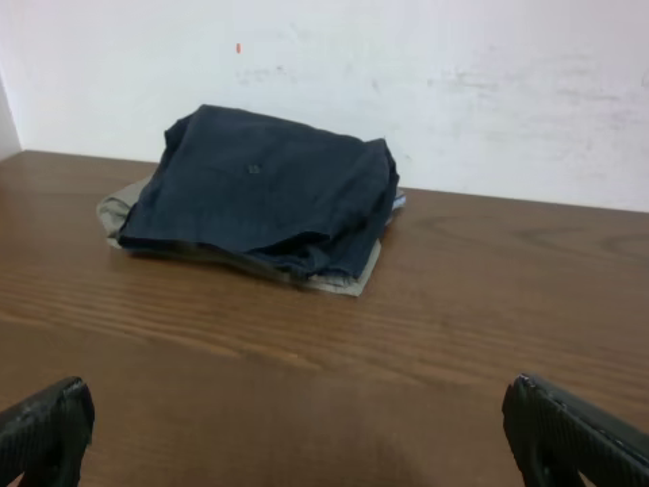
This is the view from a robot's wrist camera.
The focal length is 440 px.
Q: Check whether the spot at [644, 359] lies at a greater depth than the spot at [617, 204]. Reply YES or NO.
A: NO.
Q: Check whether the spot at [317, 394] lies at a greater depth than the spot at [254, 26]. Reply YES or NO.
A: NO.
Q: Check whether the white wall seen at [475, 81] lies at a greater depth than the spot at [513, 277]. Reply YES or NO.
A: YES.
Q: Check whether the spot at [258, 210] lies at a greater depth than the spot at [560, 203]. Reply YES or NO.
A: NO.
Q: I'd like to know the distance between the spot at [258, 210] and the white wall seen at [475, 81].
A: 32.5 centimetres.
